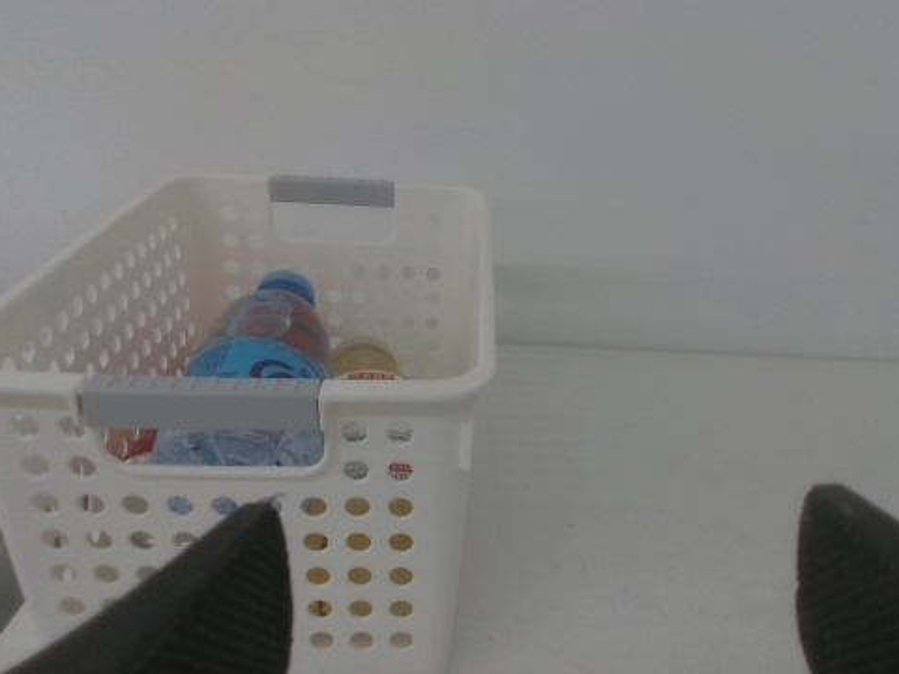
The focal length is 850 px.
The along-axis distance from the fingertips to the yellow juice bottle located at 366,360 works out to 14 inches.
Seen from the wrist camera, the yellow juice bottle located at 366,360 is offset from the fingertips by 4 inches to the left.
